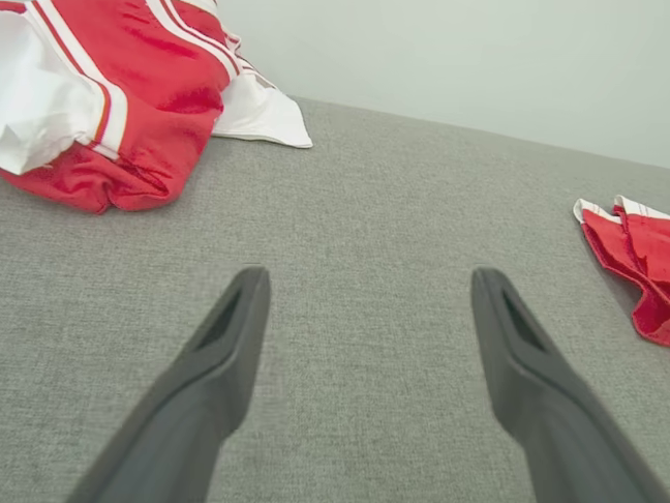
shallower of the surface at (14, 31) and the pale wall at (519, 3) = surface at (14, 31)
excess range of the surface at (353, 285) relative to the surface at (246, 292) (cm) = 17.4
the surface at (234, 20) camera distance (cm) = 55.6
